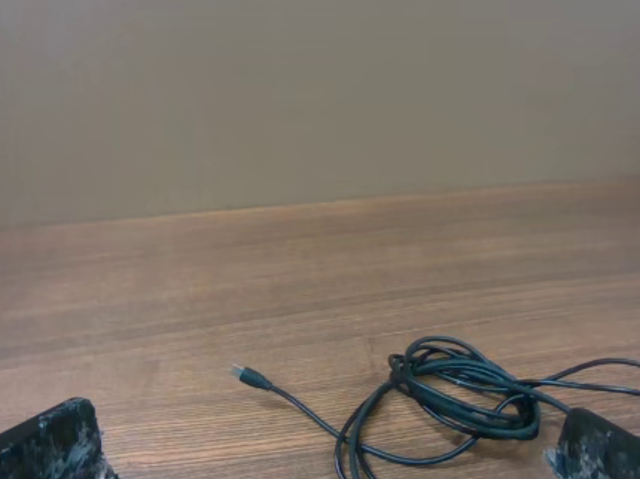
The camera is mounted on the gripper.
The distance separating the small plug at (250, 377) from the fingertips is 253 mm.
